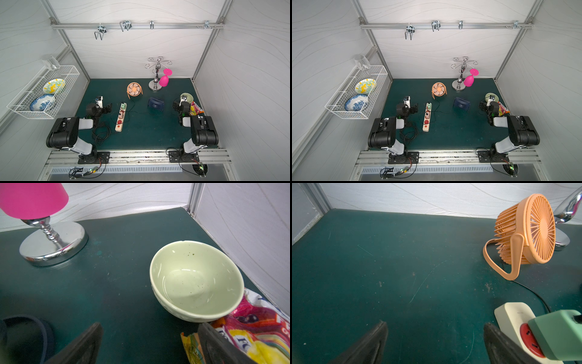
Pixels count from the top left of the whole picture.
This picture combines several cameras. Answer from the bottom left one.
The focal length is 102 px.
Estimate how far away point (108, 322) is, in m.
0.162
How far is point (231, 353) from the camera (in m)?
0.060
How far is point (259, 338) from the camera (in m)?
0.091
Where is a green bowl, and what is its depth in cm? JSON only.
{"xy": [196, 280], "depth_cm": 18.2}
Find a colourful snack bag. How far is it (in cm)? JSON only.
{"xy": [258, 331], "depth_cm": 9.7}
